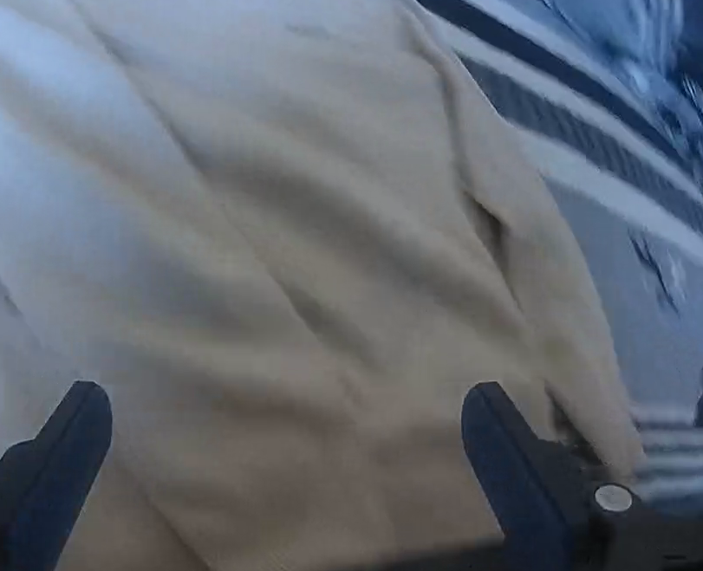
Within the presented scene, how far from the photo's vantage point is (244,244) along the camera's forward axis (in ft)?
0.901

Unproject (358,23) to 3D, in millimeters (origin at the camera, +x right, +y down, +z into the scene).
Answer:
(11, -244, 457)

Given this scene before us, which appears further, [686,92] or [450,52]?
[686,92]

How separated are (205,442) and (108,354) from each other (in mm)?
59

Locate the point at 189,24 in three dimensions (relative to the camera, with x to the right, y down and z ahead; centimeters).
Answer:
(-12.3, -20.3, 36.5)

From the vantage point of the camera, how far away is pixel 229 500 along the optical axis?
22.7cm

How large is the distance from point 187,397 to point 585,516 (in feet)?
0.628

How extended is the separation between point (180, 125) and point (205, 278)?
0.109 m

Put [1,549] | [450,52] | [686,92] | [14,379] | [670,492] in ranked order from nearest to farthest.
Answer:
[1,549], [14,379], [670,492], [450,52], [686,92]

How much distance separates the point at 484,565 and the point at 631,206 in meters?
0.497

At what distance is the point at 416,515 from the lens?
28.4 cm

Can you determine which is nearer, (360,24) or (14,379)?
(14,379)

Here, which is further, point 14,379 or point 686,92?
point 686,92

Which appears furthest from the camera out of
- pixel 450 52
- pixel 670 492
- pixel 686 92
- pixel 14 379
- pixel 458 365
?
pixel 686 92

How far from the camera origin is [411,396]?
311mm

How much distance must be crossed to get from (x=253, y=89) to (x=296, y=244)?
12.7 cm

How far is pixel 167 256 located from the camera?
25.0 centimetres

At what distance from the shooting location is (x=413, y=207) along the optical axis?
0.370 meters

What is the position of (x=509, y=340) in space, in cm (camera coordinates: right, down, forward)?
(11.4, 4.1, 37.0)

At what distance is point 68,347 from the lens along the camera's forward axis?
21.3 cm

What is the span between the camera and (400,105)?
425 mm

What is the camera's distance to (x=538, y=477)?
0.090 metres

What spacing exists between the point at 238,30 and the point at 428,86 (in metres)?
0.177
